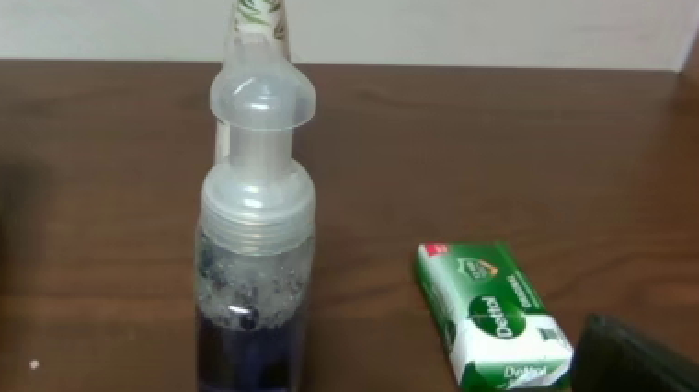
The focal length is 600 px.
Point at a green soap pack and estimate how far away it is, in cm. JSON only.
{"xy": [508, 346], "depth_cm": 28.1}
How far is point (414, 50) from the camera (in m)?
0.634
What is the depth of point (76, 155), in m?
0.451
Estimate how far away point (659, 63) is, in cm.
67.4
